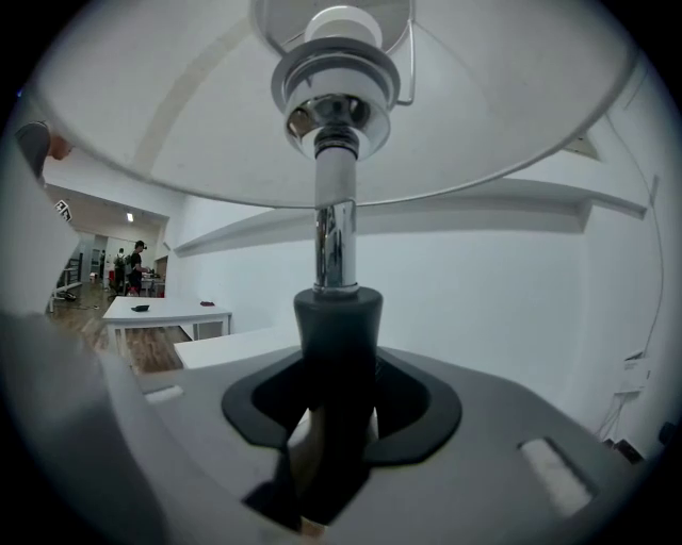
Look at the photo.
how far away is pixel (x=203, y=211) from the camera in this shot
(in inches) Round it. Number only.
58
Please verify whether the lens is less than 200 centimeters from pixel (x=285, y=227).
Yes.
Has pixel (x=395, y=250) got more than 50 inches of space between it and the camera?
No.
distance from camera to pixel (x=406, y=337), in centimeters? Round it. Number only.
62
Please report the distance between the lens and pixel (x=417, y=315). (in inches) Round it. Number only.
24
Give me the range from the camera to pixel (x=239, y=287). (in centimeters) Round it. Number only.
117
